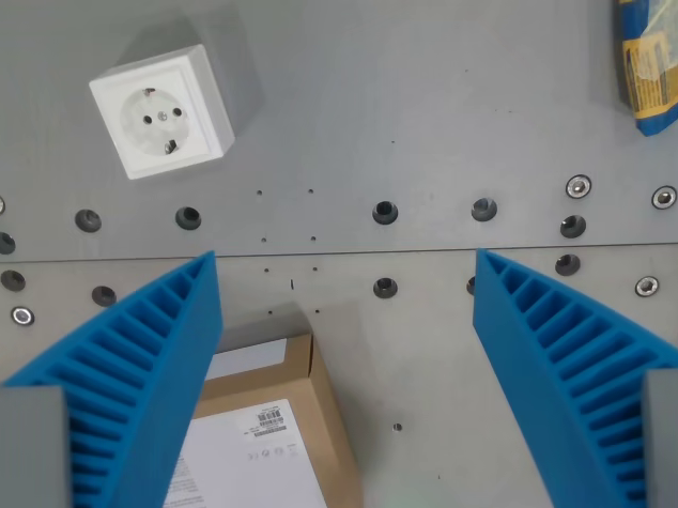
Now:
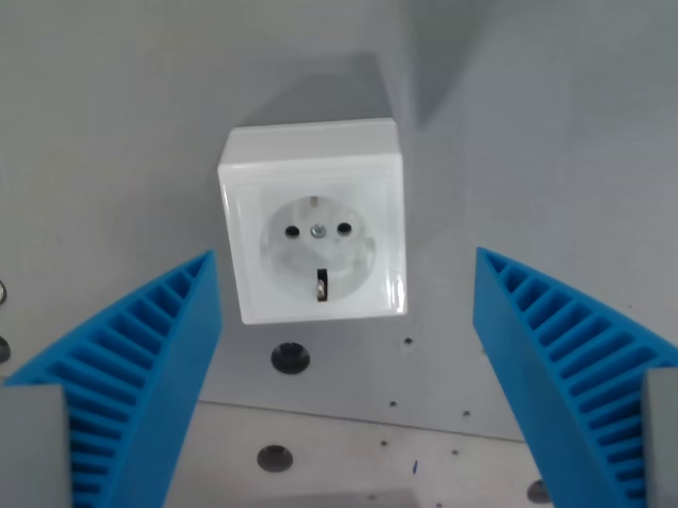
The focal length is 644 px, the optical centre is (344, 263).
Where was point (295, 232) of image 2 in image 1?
[149, 119]
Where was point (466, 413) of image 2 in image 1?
[313, 238]
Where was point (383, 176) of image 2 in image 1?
[178, 70]
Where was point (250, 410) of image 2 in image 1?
[173, 260]
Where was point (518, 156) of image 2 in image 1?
[285, 53]
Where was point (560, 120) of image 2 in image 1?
[302, 25]
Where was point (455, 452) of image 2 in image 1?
[315, 269]
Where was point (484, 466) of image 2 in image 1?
[338, 276]
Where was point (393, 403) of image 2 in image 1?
[263, 239]
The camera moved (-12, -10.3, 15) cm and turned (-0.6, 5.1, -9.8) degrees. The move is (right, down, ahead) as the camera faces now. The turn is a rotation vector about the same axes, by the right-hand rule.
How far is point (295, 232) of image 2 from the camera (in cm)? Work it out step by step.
In image 1: (149, 119)
Lens distortion: small
Corrected for the turn = (149, 119) rotated by (0.6, -5.1, 9.8) degrees = (113, 70)
Parallax in x = 113 - 295 = -182 px
Pixels from centre = 113 - 344 = -231 px
Depth = (focal length * move right - pixels from centre * move ahead) / parallax = (644 * (-12) - (-231) * 15) / (-182) = (-7728 - (-3465)) / (-182) = -4263 / (-182) = 23.4 cm
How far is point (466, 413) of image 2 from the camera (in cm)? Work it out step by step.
In image 1: (313, 238)
Lens distortion: small
Corrected for the turn = (313, 238) rotated by (0.6, -5.1, 9.8) degrees = (261, 221)
Parallax in x = 261 - 466 = -205 px
Pixels from centre = 261 - 344 = -83 px
Depth = (focal length * move right - pixels from centre * move ahead) / parallax = (644 * (-12) - (-83) * 15) / (-205) = (-7728 - (-1245)) / (-205) = -6483 / (-205) = 31.6 cm
